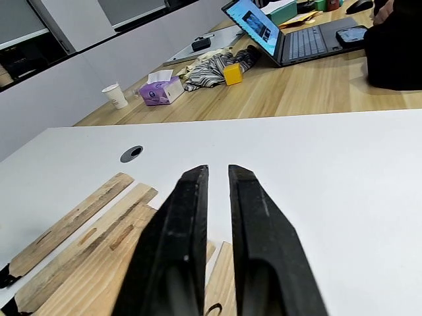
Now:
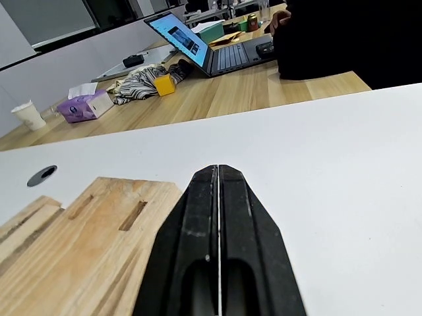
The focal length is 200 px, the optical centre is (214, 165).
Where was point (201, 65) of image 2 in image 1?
[272, 54]
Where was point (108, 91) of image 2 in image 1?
[179, 77]
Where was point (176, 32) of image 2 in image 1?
[249, 18]
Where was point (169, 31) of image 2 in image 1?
[243, 18]
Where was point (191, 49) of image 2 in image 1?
[263, 36]
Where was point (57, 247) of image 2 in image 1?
hidden
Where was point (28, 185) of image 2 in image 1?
[121, 161]
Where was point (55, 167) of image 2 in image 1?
[141, 148]
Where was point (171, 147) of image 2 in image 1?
[240, 142]
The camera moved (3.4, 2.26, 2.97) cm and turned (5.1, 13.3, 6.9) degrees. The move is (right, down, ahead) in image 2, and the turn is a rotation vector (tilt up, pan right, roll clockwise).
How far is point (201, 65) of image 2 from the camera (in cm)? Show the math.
In image 1: (272, 54)
Lens distortion: small
With the camera's turn undone = (272, 54) rotated by (-5.1, -13.3, -6.9) degrees = (211, 76)
Disparity in y = 76 − 65 = 11 px
Pixels from centre = 76 − 165 = -89 px
Depth = (focal length × move down − pixels from centre × move ahead) ÷ disparity = (200 × 2.26 − (-89) × 2.97) ÷ 11 = (452 − (-264.33)) ÷ 11 = 716.33 ÷ 11 = 65.1 cm
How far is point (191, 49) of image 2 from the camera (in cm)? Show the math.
In image 1: (263, 36)
Lens distortion: small
With the camera's turn undone = (263, 36) rotated by (-5.1, -13.3, -6.9) degrees = (201, 60)
Disparity in y = 60 − 49 = 11 px
Pixels from centre = 60 − 165 = -105 px
Depth = (focal length × move down − pixels from centre × move ahead) ÷ disparity = (200 × 2.26 − (-105) × 2.97) ÷ 11 = (452 − (-311.85)) ÷ 11 = 763.85 ÷ 11 = 69.4 cm
